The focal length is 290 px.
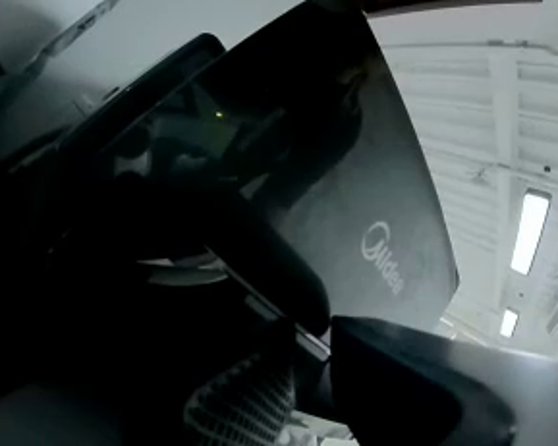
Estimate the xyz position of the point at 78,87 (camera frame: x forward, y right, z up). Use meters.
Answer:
(1.159, -0.972, 0.603)

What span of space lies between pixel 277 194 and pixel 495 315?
5.766 m

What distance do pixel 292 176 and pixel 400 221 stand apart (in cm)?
6.1

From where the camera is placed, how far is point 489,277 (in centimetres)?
350.3

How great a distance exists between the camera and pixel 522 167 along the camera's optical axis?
1.873m

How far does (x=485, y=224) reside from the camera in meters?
2.802

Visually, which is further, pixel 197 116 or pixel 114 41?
pixel 114 41

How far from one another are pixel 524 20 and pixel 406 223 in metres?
1.682

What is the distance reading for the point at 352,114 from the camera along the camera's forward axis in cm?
10.7

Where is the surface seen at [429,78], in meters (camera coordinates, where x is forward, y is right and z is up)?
(1.948, 1.205, 1.152)

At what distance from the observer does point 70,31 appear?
789 mm

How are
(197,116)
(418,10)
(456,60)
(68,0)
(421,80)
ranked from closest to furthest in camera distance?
(197,116), (68,0), (418,10), (456,60), (421,80)

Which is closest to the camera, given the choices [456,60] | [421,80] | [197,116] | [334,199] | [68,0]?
[197,116]

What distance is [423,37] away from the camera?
1.449 metres

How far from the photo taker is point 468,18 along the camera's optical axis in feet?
3.714

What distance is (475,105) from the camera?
5.907 feet

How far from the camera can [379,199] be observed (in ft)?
0.403

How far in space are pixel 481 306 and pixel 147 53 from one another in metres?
5.648

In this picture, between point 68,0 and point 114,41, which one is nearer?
point 68,0

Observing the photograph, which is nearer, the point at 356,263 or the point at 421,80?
the point at 356,263

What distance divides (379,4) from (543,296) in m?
3.862

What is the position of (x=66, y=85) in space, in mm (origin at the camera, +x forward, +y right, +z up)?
(1115, -1008, 595)

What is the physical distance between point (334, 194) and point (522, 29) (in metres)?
1.732
